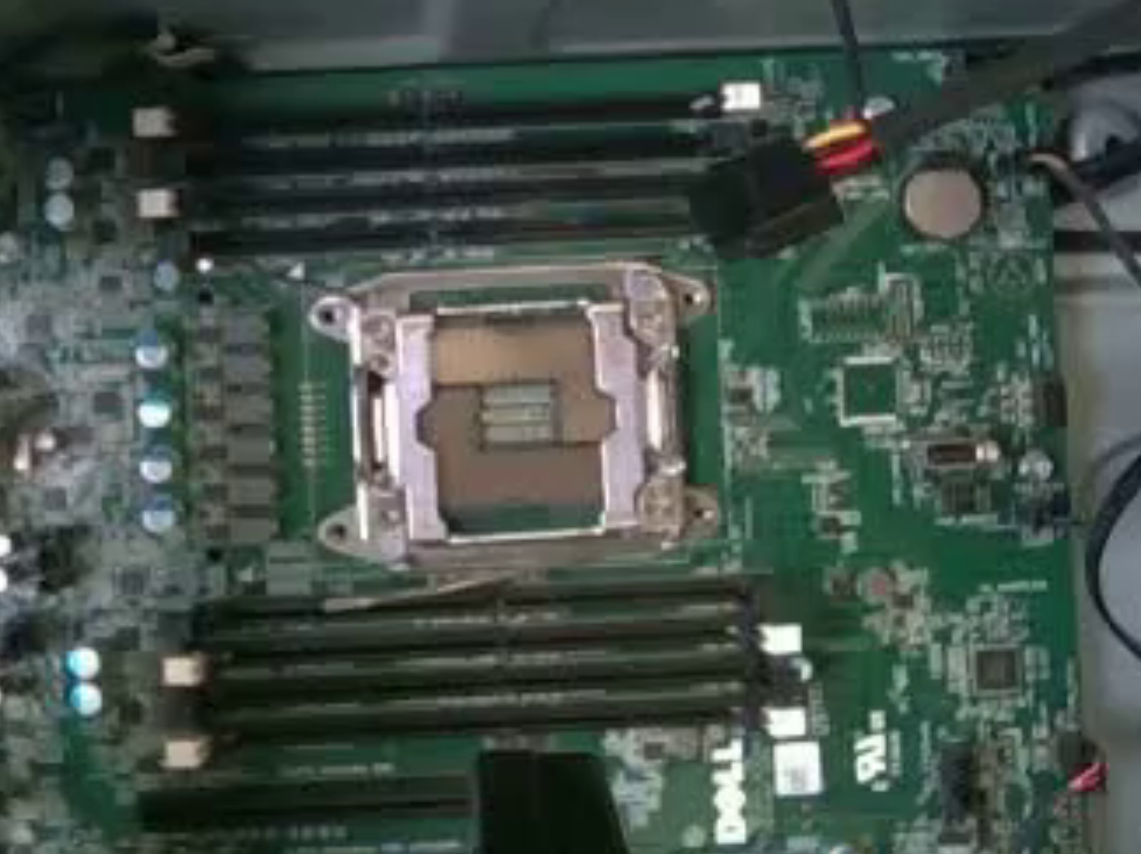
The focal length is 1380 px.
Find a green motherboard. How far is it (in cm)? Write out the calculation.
Location: (404, 453)
Edges: (7, 532), (1067, 493)
Apparent size = √((1067 - 7)² + (532 - 493)²) = 1061 px
Real size ≈ 27.5 cm
Distance from the camera = focal length · real size / apparent size = 1380 · 27.5 / 1061 = 35.8 cm
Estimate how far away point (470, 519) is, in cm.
35.6
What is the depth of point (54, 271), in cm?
36.1
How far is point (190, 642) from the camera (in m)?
0.347
